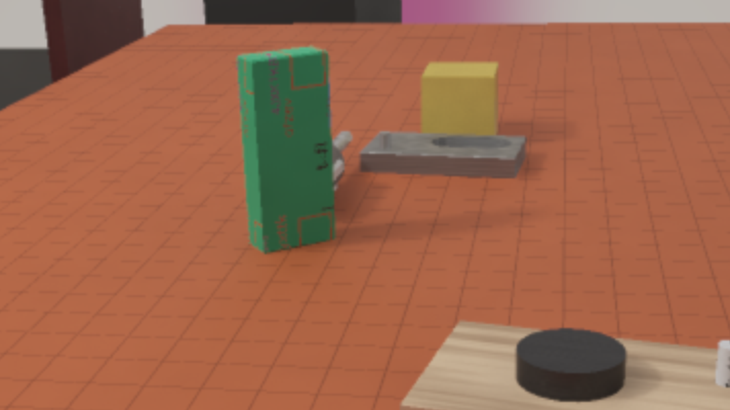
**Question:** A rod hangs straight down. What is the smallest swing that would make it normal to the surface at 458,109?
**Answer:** Approx. 90 degrees

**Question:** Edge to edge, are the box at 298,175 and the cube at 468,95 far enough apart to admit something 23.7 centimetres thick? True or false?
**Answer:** False

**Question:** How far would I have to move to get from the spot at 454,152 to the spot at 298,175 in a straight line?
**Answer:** Approx. 12.7 centimetres

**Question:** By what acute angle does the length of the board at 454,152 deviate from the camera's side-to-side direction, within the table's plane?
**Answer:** Approx. 14 degrees

